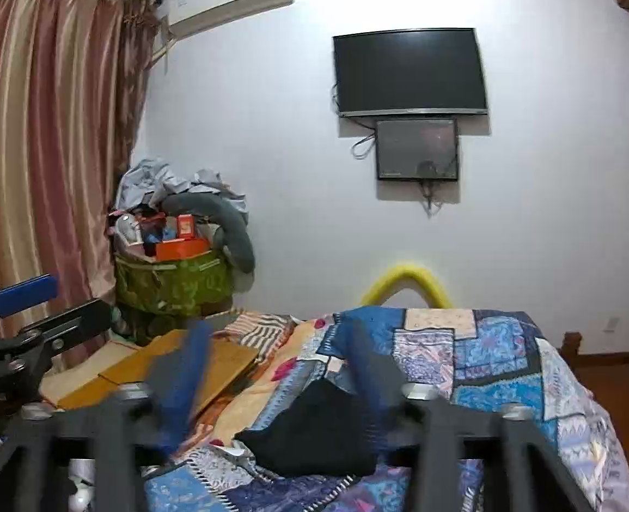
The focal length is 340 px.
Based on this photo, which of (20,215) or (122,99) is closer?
(20,215)

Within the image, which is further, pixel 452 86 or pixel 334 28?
pixel 334 28

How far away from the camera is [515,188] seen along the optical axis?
139.8 centimetres

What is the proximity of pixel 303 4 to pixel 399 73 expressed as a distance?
71.4cm

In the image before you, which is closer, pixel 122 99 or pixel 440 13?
pixel 440 13

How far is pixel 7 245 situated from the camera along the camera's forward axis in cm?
106.4

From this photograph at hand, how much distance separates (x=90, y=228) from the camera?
1602mm

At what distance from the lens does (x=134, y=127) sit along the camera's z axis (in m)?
1.871

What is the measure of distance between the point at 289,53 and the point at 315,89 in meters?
0.274

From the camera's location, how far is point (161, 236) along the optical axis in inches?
68.61

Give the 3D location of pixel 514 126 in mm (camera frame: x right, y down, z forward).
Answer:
(984, -598, 1329)

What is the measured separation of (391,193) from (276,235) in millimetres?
670

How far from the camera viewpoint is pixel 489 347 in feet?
2.517

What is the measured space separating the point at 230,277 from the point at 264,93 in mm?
1085

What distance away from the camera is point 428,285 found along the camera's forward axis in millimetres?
1623

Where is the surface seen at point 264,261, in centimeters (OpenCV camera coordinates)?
(-28.4, 3.5, 192.7)

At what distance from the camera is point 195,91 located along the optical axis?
1.847m

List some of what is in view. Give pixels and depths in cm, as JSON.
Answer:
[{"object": "black pants", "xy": [316, 435], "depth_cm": 54.3}]
